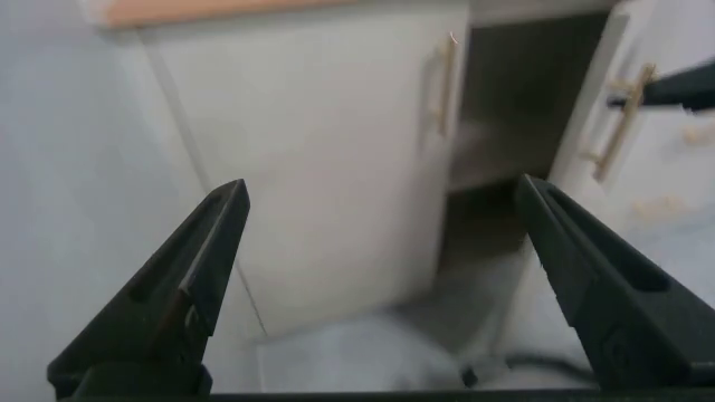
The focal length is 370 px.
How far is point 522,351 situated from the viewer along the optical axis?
875 mm

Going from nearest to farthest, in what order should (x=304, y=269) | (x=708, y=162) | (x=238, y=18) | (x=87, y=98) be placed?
(x=87, y=98) < (x=238, y=18) < (x=304, y=269) < (x=708, y=162)

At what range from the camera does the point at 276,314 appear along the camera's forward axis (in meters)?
0.77

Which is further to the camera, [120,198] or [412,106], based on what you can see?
[412,106]

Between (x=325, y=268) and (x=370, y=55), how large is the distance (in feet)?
1.35

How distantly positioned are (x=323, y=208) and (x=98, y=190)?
37.4cm

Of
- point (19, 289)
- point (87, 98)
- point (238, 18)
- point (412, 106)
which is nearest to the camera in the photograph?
point (19, 289)

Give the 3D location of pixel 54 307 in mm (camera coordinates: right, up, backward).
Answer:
(-164, -57, -196)

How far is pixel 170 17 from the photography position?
0.36m

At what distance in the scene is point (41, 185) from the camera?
19.8 cm

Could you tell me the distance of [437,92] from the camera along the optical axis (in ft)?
1.74

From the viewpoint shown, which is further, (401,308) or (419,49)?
(401,308)

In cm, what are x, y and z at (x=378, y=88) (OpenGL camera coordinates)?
(2.9, 15.6, -49.5)

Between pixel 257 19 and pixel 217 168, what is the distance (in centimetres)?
19.9

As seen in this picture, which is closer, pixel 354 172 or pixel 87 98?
pixel 87 98

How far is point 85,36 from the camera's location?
0.946 ft

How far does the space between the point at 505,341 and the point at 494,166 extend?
444mm

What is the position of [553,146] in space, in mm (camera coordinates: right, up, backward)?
(441, 128, -813)

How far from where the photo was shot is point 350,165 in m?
0.57

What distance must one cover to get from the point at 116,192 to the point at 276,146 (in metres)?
0.24

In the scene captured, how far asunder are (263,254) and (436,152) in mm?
344

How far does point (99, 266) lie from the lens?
242mm

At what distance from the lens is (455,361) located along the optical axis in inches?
33.87
